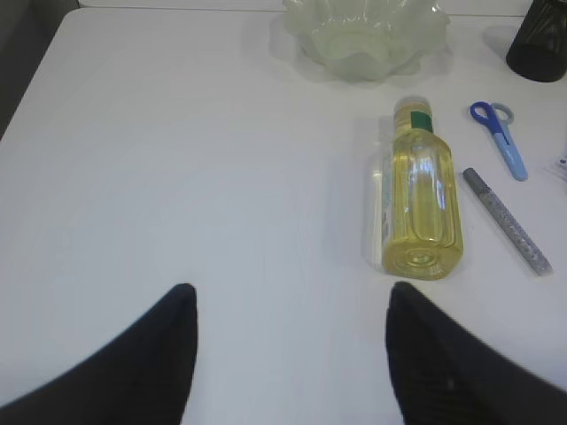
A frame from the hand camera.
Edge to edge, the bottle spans 6.3cm.
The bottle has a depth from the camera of 37.7cm.
